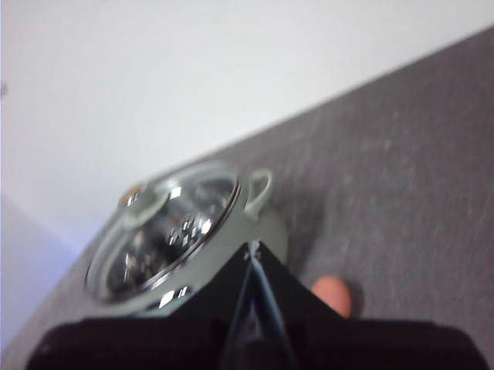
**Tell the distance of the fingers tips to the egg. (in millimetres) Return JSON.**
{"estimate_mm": 240}

